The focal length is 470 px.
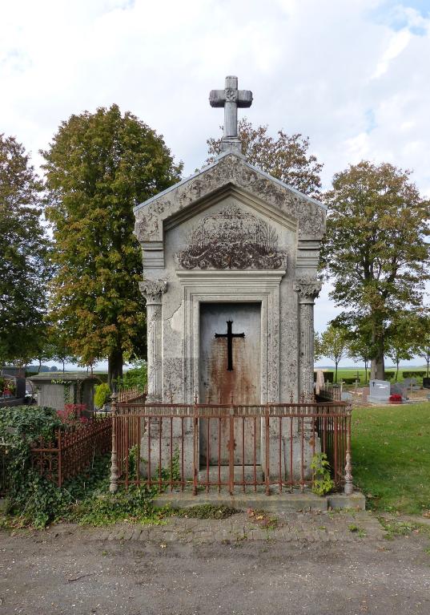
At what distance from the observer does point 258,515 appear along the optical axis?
19.1 feet

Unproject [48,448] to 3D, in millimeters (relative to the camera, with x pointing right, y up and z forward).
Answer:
(-2096, -1774, 5969)

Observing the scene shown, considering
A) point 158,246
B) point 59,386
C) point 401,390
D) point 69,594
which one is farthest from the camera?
point 401,390

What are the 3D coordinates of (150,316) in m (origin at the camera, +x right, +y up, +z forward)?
(-0.96, -0.13, 7.10)

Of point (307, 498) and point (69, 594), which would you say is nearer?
point (69, 594)

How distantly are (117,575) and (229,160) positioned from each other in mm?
5519

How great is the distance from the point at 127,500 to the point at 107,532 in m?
0.60

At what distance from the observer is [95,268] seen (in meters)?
20.6

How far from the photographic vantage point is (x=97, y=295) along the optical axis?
20328 millimetres

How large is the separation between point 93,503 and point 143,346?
14.9 metres

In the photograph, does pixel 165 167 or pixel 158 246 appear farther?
pixel 165 167

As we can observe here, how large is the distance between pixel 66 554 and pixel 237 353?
3.57m

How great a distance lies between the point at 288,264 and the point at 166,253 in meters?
1.84

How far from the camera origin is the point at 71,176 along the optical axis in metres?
20.5

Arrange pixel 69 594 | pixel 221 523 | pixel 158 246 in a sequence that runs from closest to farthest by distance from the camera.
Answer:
pixel 69 594, pixel 221 523, pixel 158 246

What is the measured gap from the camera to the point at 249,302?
7.19m

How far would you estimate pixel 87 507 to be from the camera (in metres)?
5.90

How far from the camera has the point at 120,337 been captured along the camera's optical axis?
20.0 m

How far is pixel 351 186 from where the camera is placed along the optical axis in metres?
28.9

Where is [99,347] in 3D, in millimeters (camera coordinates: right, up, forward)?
(-4825, -1675, 19844)

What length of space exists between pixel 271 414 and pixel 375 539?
199 cm

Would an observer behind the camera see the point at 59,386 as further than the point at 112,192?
No

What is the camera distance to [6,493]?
6.04 metres
